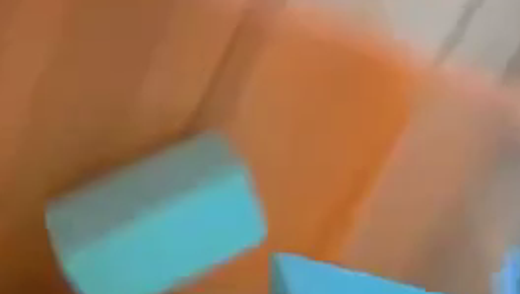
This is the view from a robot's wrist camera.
Would a ruler show the teal block at pixel x=166, y=218 as wider than 0.8 inches?

yes

